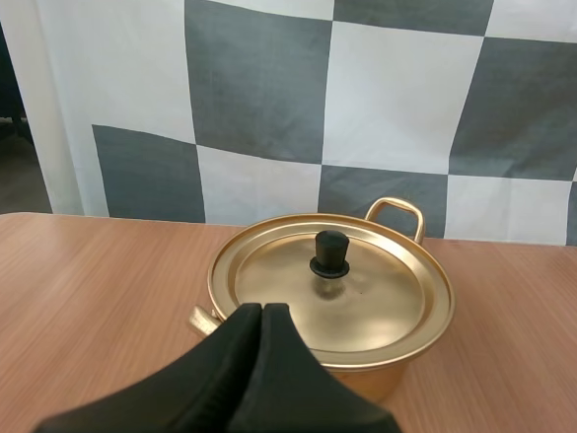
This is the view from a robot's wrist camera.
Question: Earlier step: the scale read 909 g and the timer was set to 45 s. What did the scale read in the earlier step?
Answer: 909 g

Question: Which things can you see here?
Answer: A gold pot with a lid, a wooden table, a checkered backdrop and dark gripper fingers.

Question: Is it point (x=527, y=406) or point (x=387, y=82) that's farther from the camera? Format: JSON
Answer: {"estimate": "point (x=387, y=82)"}

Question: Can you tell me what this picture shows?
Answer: A gold-coloured lidded pot with a black knob sits on a wooden table in front of a grey and white checkered backdrop, with a dark gripper in the foreground.

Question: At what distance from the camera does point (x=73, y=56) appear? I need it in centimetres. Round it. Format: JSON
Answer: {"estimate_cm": 46}

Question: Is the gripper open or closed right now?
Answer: It looks closed.

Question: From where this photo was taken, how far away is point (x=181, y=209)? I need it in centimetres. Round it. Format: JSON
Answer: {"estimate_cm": 53}

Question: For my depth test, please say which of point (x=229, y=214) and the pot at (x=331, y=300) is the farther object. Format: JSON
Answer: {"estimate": "point (x=229, y=214)"}

